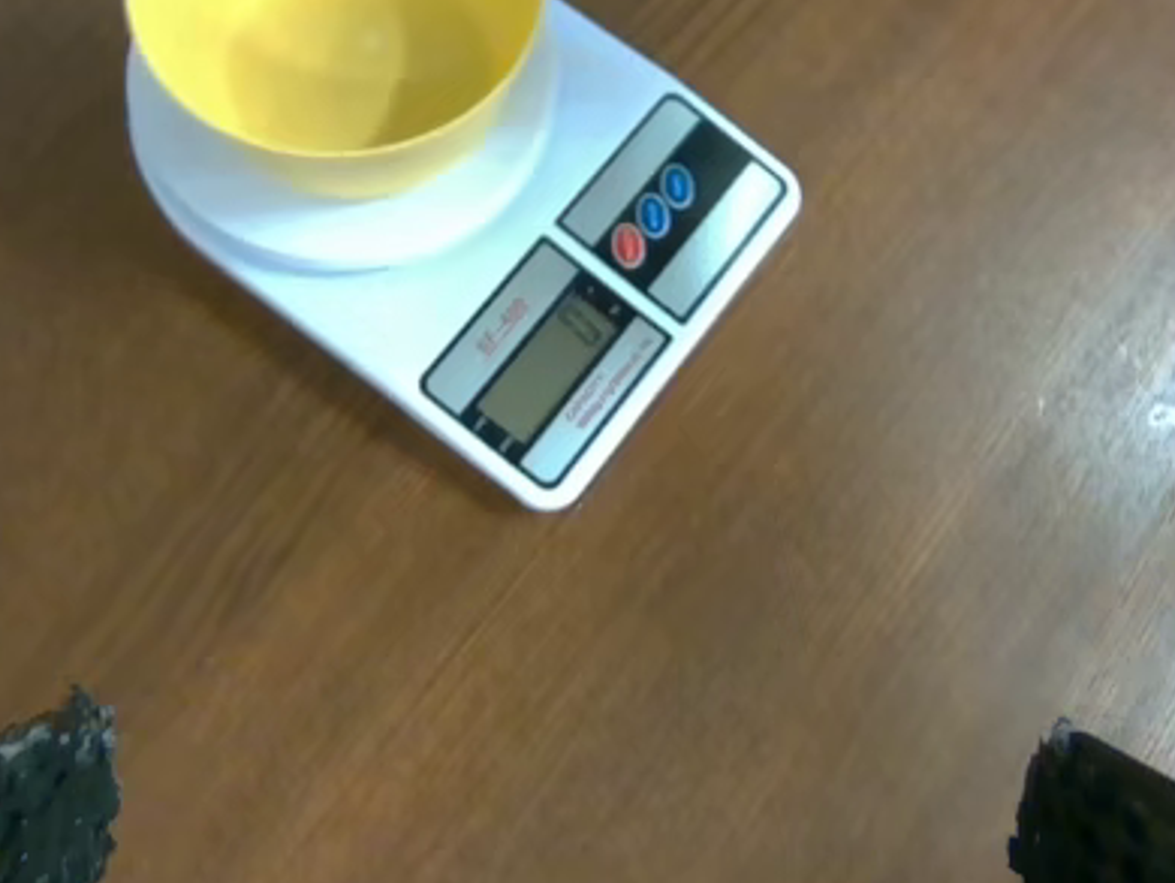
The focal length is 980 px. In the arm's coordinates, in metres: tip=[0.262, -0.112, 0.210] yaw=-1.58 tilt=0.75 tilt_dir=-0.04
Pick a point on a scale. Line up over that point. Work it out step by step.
Scale: at (516, 290)
Going straight down, the gripper lands at: (556, 739)
Gap right in the picture ≈ -0.016 m
Gap up in the picture ≈ 0.142 m
Picture right, in the arm's axes = (cos(yaw), sin(yaw)) = (cos(-1.58), sin(-1.58)) = (-0.009, -1.000)
Picture up, in the arm's axes = (-sin(yaw), cos(yaw)) = (1.000, -0.009)
Move = gap right * picture right + gap up * picture up = -0.016 * (-0.009, -1.000) + 0.142 * (1.000, -0.009) = (0.142, 0.015) m
New position = tip + move = (0.262, -0.112) + (0.142, 0.015) = (0.404, -0.097) m
Distance to move = sqrt(0.142^2 + 0.015^2) = 0.143 m
Lined up to begin with (within 0.02 m)? 0.143 >= 0.02, so no
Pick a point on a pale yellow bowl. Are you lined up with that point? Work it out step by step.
Pale yellow bowl: at (329, 1)
Going straight down, the gripper lands at: (556, 739)
Gap right in the picture ≈ -0.081 m
Gap up in the picture ≈ 0.233 m
Picture right, in the arm's axes = (cos(yaw), sin(yaw)) = (cos(-1.58), sin(-1.58)) = (-0.009, -1.000)
Picture up, in the arm's axes = (-sin(yaw), cos(yaw)) = (1.000, -0.009)
Move = gap right * picture right + gap up * picture up = -0.081 * (-0.009, -1.000) + 0.233 * (1.000, -0.009) = (0.234, 0.079) m
New position = tip + move = (0.262, -0.112) + (0.234, 0.079) = (0.496, -0.033) m
Distance to move = sqrt(0.234^2 + 0.079^2) = 0.247 m
Lined up (within 0.02 m)? 0.247 >= 0.02, so no
